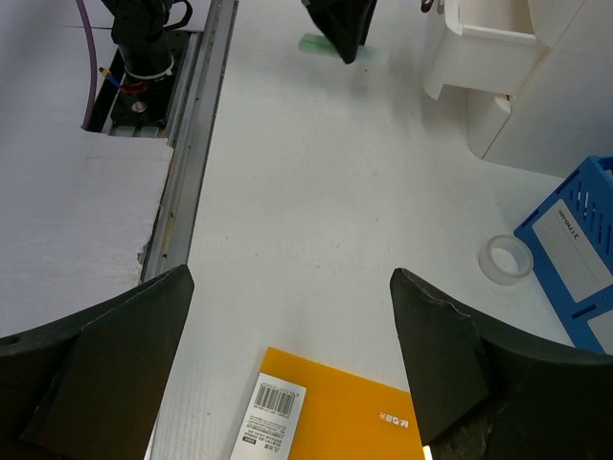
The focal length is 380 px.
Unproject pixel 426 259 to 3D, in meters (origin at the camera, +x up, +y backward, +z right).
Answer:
(-0.025, -0.399, 0.128)

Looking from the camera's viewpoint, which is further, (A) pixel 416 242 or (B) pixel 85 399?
(A) pixel 416 242

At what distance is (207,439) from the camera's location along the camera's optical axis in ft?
0.992

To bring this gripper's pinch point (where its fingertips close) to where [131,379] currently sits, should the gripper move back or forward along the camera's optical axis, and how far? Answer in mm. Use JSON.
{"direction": "back", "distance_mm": 49}

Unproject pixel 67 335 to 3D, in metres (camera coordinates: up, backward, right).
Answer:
(-0.021, -0.079, -0.051)

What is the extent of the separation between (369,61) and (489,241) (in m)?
0.338

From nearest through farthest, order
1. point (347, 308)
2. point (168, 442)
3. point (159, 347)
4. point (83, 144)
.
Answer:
1. point (159, 347)
2. point (168, 442)
3. point (347, 308)
4. point (83, 144)

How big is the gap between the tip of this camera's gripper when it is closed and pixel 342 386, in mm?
213

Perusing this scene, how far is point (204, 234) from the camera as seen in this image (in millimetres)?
402

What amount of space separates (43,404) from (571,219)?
40.2 cm

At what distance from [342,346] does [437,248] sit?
15.2 centimetres

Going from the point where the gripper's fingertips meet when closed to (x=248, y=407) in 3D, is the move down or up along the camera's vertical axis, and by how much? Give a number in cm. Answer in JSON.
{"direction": "down", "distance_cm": 12.4}

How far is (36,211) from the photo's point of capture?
0.406 m

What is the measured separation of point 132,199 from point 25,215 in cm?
11.3

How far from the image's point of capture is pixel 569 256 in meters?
0.349

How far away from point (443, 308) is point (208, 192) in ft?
1.209

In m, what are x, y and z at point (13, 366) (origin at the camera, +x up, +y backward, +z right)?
(-0.021, -0.060, -0.047)

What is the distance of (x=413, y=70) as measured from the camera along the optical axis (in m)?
0.565

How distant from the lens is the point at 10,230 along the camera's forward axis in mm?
392

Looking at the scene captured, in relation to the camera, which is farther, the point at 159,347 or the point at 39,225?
the point at 39,225

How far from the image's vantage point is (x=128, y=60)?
0.481 metres

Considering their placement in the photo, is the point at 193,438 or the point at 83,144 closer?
the point at 193,438

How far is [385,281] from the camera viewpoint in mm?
383

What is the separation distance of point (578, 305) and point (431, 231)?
152 millimetres

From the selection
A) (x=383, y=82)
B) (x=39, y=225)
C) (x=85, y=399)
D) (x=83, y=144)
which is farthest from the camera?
(x=383, y=82)

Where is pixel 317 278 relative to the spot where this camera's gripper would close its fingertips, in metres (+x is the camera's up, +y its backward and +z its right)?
(-0.027, -0.232, 0.017)

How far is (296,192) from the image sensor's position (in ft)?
1.432
